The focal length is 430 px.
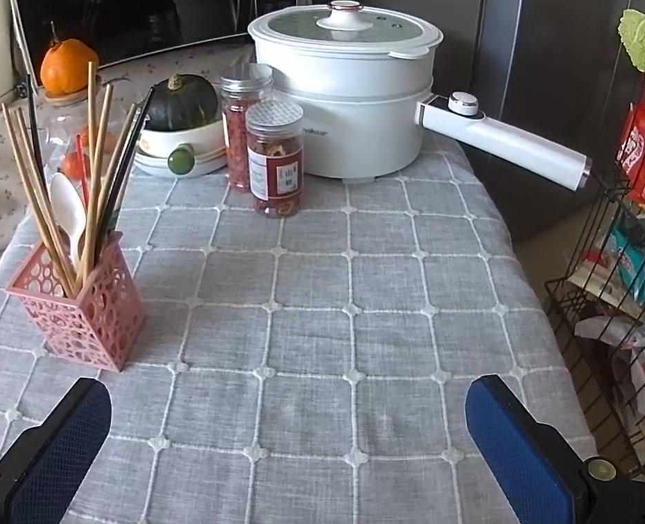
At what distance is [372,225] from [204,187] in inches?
8.28

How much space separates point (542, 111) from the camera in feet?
2.042

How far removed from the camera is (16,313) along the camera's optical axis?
1.162ft

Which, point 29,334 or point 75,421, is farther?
point 29,334

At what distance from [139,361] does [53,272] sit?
107mm

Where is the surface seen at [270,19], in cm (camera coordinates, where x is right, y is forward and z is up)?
(-6.0, 47.1, 30.3)

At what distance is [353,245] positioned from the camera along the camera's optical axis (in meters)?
0.441

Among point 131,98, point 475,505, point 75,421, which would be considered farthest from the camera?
point 131,98

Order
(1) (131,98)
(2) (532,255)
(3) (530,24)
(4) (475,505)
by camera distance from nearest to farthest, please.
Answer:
(4) (475,505) → (3) (530,24) → (1) (131,98) → (2) (532,255)

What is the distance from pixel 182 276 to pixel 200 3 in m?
0.449

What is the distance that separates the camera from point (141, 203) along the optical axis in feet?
1.583

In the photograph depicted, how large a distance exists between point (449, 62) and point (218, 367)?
0.583 m

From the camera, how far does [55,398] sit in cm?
29.8

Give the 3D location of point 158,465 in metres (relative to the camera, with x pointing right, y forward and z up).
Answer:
(-0.116, 0.268, -0.148)

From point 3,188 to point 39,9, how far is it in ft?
1.064

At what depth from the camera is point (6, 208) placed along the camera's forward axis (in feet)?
1.984

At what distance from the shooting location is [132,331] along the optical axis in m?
0.342

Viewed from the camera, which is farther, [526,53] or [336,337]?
[526,53]

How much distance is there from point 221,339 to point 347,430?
5.20 inches

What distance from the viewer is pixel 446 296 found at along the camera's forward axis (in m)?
0.394

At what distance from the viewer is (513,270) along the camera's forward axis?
0.415m

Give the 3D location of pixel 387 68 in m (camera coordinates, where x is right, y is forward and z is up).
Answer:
(0.069, 0.404, 0.198)

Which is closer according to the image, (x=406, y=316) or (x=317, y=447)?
(x=317, y=447)
